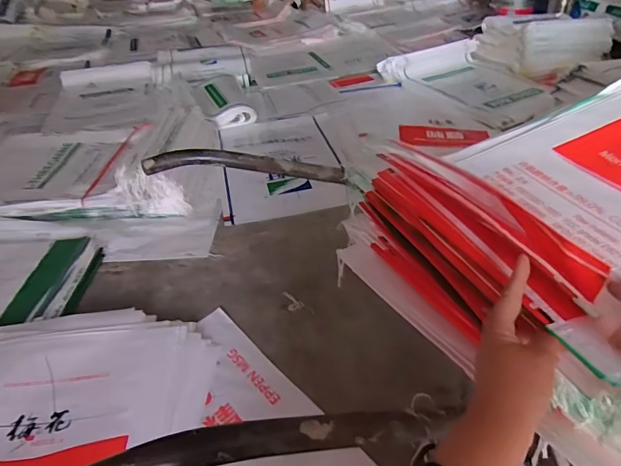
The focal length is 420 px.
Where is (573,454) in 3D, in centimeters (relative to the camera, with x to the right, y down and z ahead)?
(25.4, 21.4, 41.1)

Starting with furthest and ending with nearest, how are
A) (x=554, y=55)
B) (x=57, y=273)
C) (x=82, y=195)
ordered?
1. (x=554, y=55)
2. (x=82, y=195)
3. (x=57, y=273)

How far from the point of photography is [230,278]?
1190 mm

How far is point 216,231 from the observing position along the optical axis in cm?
138.6

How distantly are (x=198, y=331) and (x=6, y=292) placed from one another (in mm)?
562

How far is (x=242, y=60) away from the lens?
267.5 cm

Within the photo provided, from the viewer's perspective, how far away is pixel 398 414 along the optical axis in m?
0.430

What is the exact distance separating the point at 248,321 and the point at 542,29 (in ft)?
7.014

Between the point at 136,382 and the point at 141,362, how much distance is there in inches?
2.15

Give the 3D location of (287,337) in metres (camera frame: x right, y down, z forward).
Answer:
(-0.056, 0.256, 1.038)

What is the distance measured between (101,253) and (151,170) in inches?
24.62

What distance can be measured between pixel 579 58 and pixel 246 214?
208.1 cm

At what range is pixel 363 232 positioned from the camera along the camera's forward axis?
786 mm

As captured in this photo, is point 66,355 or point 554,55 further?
point 554,55

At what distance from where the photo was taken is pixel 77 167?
1597mm

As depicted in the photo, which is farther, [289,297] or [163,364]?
[289,297]

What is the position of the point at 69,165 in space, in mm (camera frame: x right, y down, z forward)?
(-917, -257, 1617)

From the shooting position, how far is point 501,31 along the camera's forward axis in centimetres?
231.7

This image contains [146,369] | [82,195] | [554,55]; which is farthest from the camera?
[554,55]

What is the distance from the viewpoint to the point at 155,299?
44.99 inches

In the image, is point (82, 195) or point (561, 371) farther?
point (82, 195)

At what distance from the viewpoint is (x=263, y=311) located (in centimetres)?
109.7

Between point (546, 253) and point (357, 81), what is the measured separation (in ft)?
7.061
